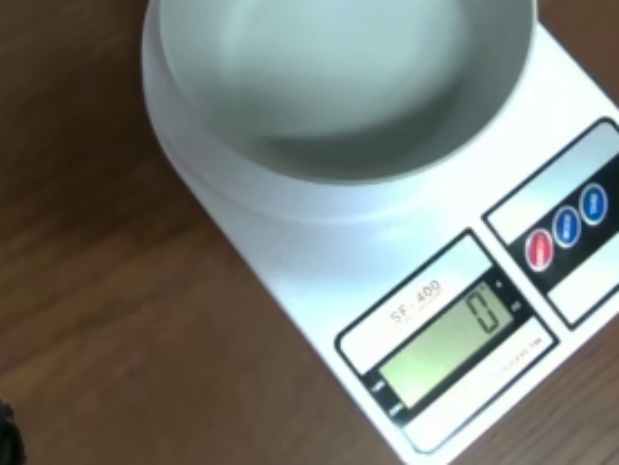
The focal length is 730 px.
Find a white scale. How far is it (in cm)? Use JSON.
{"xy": [450, 272], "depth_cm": 27.3}
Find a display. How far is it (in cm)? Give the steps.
Position in the image: (475, 317)
Edge pixels: (393, 389), (500, 298)
Apparent span = sqrt((500 - 393)**2 + (389 - 298)**2) = 140 px
Actual span ~ 5.2 cm
Distance = focal length * actual span / apparent span = 730 * 5.2 / 140 = 27.1 cm
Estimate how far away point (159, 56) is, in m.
0.226
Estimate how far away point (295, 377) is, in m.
0.280
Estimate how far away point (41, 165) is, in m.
0.297
